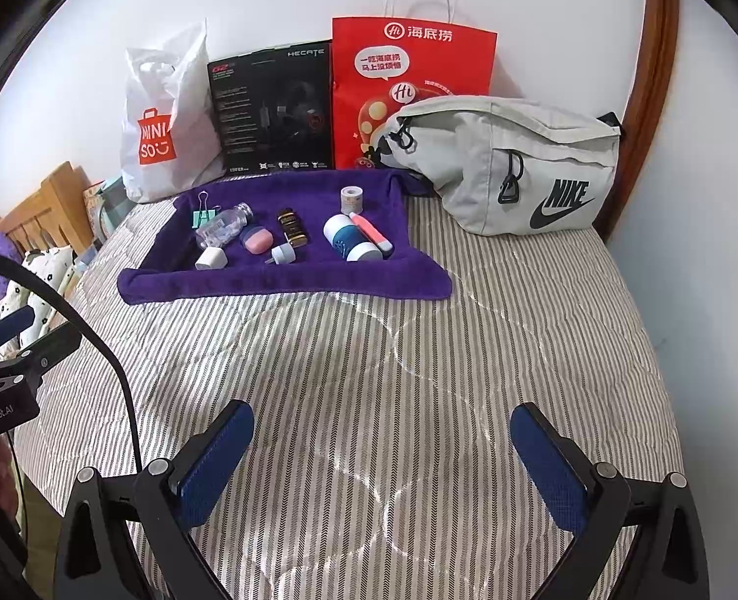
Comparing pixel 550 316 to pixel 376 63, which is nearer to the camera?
pixel 550 316

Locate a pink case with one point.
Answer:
[257,241]

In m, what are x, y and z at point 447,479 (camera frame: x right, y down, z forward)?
(0.059, 0.135, 0.194)

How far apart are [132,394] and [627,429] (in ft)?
1.679

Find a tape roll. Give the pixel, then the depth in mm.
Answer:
(352, 199), 379 mm

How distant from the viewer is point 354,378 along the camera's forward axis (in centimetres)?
25.1

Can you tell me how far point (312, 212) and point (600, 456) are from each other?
1.469 feet

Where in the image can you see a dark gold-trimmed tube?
(292, 226)

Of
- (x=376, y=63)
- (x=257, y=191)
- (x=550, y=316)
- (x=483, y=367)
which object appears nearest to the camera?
(x=483, y=367)

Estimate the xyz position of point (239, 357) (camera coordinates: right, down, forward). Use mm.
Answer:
(-124, 53, 264)

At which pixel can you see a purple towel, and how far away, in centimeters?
(279, 284), 30.1 centimeters

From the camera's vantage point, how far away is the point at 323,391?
0.799 ft

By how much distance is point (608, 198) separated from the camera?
0.486m

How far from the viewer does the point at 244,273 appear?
28.7cm

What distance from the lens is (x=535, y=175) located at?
30.5 centimetres

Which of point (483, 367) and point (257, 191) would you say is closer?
point (483, 367)

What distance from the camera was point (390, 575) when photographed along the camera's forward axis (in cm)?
14.6

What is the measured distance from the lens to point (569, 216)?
36.0cm

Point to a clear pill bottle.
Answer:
(225, 228)

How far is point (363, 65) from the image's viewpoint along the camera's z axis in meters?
0.327

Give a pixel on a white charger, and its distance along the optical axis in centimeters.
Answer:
(211,258), 31.1 centimeters

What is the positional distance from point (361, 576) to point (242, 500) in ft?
0.348

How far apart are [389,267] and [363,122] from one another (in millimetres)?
259
